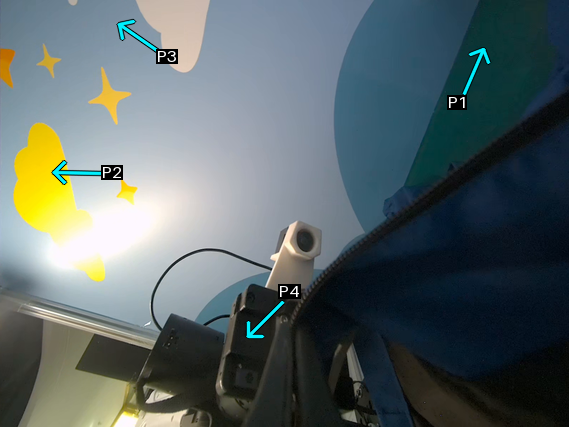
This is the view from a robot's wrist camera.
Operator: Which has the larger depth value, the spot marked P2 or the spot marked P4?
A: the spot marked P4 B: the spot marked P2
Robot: B: the spot marked P2
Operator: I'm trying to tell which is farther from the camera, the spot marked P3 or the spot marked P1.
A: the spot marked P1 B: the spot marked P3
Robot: B: the spot marked P3
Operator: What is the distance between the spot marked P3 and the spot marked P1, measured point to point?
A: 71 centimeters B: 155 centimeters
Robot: A: 71 centimeters
